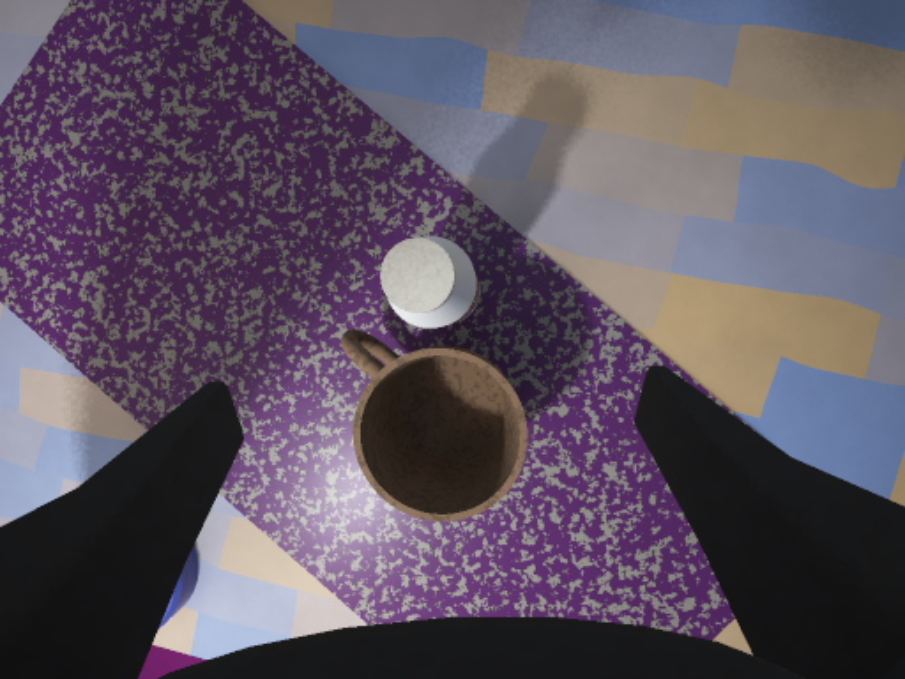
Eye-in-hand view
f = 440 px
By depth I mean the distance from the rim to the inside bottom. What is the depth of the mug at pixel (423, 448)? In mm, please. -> approx. 72 mm
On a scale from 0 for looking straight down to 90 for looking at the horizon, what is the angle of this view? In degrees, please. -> approx. 6 degrees
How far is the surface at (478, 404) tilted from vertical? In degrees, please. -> approx. 90 degrees
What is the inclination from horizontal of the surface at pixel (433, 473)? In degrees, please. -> approx. 84 degrees
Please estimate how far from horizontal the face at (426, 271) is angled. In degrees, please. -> approx. 0 degrees
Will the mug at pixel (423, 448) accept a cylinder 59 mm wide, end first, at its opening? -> yes
